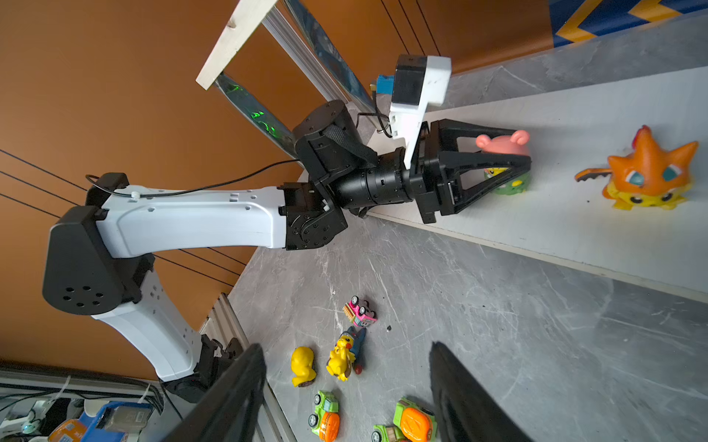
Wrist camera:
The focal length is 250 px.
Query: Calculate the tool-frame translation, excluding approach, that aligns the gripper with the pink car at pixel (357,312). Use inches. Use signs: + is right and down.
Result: (+0.9, +8.3)
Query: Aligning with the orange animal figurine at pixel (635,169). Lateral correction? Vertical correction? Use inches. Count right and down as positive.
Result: (+7.9, -1.4)
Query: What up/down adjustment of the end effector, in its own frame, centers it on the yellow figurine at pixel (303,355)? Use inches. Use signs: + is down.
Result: +11.6
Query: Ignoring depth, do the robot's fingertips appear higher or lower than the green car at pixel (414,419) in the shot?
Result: higher
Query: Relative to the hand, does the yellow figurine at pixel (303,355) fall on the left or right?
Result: left
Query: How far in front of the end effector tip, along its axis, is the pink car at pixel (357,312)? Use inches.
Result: 8.4
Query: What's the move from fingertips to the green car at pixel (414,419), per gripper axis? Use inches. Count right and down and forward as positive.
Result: (+2.9, +8.3, +3.1)
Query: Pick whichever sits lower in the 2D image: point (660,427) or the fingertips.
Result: point (660,427)
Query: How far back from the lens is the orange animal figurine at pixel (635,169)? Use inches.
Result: 6.7
